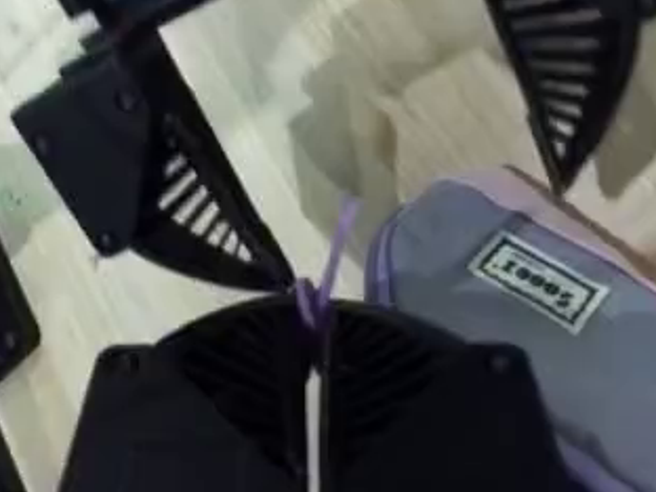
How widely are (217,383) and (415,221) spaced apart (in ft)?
0.414

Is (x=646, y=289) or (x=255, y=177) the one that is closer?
(x=646, y=289)

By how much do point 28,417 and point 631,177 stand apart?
36.9cm

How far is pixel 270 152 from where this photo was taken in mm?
365

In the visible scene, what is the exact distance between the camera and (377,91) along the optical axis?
335 millimetres

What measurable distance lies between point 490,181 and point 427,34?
0.078 metres

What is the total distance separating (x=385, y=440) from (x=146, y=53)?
0.148m

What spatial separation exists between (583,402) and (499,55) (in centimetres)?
14.4

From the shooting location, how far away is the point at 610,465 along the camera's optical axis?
0.738 feet

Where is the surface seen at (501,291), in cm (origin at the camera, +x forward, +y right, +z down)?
(24.9, 5.5, 1.4)

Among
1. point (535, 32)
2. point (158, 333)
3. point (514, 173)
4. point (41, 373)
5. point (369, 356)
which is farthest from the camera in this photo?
point (41, 373)

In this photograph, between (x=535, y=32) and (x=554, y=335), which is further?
(x=554, y=335)

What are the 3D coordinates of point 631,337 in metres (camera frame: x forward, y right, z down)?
(0.239, 0.093, 0.028)

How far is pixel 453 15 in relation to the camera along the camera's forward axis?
316 mm

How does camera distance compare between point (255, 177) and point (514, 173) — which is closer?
point (514, 173)

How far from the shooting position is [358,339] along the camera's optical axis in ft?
0.523

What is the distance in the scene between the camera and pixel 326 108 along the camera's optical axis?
0.348m

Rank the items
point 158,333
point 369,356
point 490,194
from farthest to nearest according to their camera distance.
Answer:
point 158,333
point 490,194
point 369,356

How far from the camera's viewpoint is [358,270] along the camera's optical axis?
0.343 metres

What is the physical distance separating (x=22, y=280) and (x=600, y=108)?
36.6cm

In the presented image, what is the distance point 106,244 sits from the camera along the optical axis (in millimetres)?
243

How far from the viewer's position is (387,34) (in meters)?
0.331

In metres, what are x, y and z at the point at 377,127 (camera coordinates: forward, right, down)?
(0.335, 0.021, -0.052)
